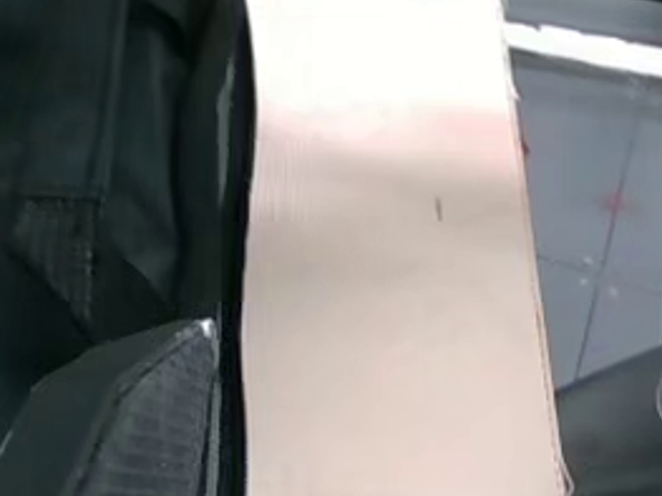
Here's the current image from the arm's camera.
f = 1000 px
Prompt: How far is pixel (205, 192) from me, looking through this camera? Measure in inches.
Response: About 11.1 inches.

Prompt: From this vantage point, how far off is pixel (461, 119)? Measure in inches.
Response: About 14.2 inches.

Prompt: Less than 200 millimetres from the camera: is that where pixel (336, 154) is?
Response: No.

